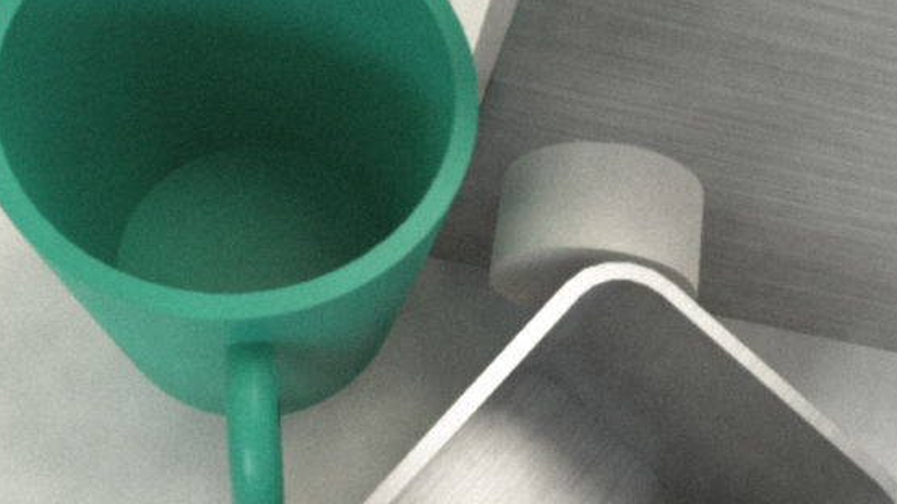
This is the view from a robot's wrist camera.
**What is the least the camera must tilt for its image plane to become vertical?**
67°.

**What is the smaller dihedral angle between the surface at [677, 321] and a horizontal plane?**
90°.

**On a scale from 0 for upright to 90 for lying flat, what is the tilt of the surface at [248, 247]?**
90°.

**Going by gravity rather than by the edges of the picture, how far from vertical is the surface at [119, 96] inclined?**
2°.

